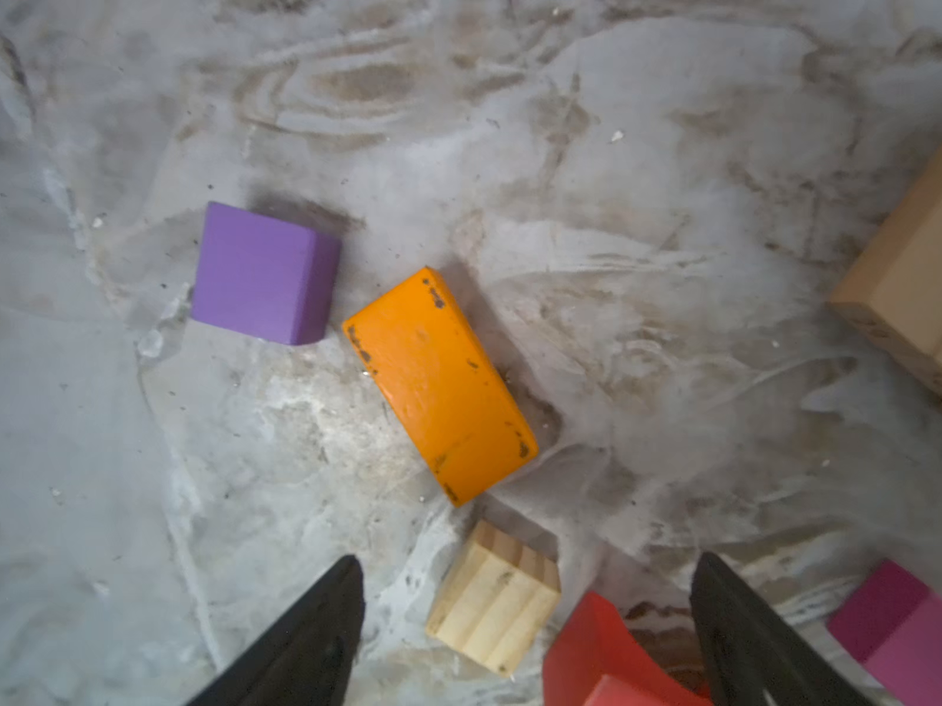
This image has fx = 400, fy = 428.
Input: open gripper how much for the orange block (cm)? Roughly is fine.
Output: roughly 3 cm
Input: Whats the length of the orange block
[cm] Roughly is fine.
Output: roughly 6 cm
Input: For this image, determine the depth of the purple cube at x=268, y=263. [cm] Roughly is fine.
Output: roughly 10 cm
